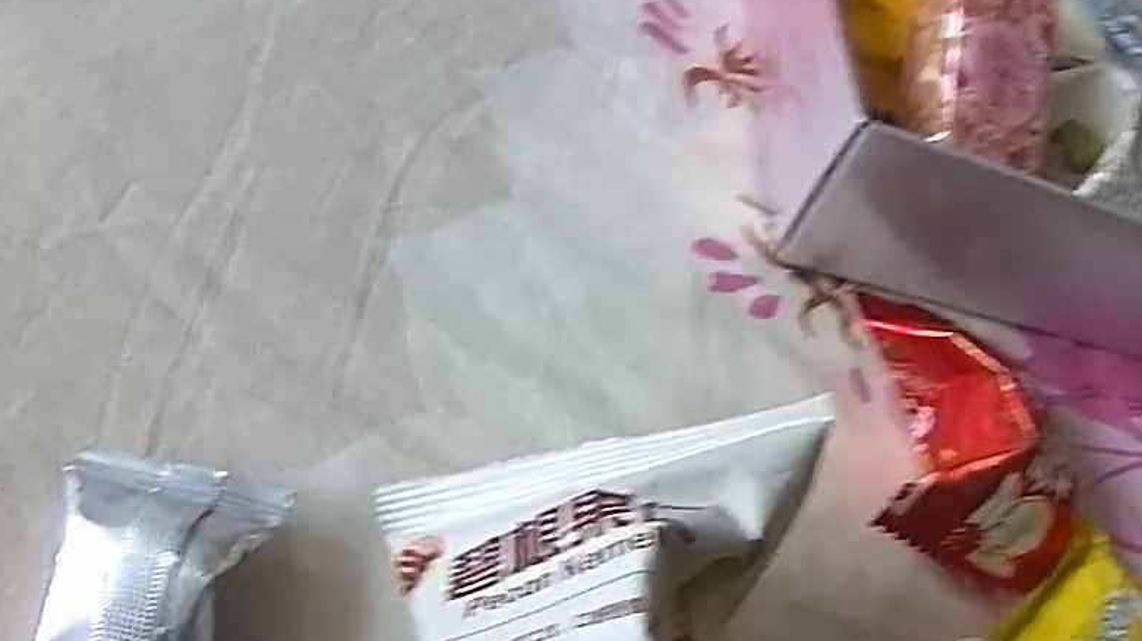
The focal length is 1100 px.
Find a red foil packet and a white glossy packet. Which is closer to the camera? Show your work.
Red foil packet: pixel (987, 508), depth ≈ 20.6 cm
White glossy packet: pixel (548, 581), depth ≈ 14.9 cm
Compare the depths: 14.9 < 20.6
Closer: white glossy packet
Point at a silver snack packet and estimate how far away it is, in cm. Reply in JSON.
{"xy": [150, 529], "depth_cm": 16.0}
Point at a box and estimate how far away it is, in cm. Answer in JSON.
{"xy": [889, 211], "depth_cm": 23.6}
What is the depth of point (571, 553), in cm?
15.0
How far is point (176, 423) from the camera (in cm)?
18.4
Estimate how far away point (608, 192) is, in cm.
24.9
